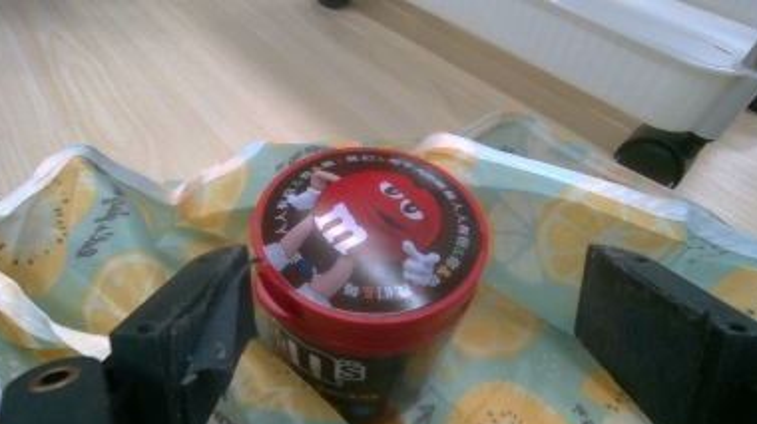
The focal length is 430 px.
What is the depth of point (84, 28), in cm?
31.9
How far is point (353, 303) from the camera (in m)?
0.101
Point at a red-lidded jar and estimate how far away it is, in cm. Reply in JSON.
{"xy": [371, 231], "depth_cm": 11.4}
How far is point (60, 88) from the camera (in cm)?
27.0
